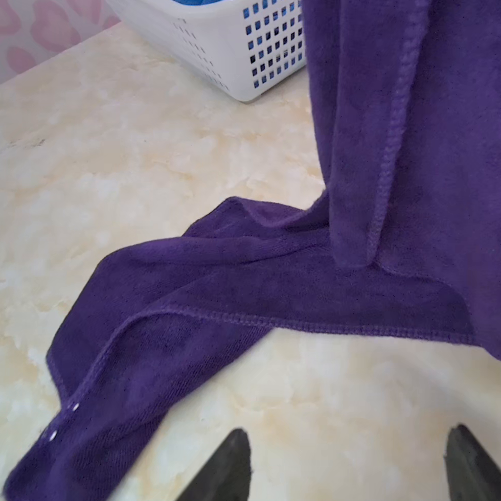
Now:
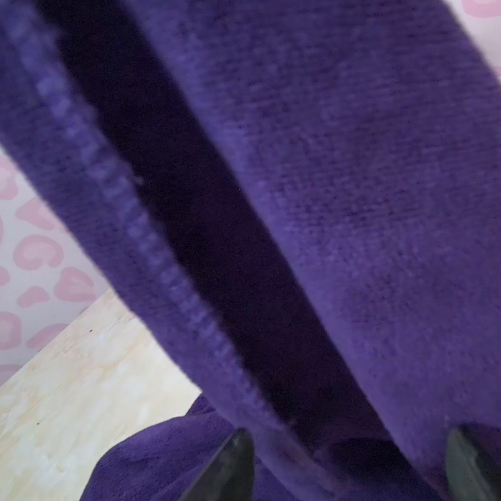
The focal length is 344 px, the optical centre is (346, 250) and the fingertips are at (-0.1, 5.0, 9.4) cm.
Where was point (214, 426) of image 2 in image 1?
[230, 249]
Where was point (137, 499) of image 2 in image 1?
[153, 290]
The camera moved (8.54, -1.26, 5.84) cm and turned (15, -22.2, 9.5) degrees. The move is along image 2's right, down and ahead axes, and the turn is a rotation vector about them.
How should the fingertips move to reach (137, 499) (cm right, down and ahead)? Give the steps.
Match in image 1: (153, 290)
Lens distortion: small
With the camera's turn undone = (153, 290) rotated by (-15, 22.2, -9.5) degrees = (311, 396)
Parallax in x = 311 - 137 = 174 px
Pixels from centre = 311 - 346 = -35 px
Depth = (focal length * move right - pixels from centre * move ahead) / parallax = (344 * 8.54 - (-35) * 5.84) / 174 = (2937.76 - (-204.4)) / 174 = 3142.16 / 174 = 18.1 cm
Right of the camera ~ -11.1 cm
Down from the camera ~ 12.3 cm
Offset = (right, down, depth) - fingertips = (-11.1, 12.3, 18.1) - (-0.1, 5.0, 9.4) = (-11.0, 7.3, 8.7) cm
If I closed now, would that point be between the fingertips? no
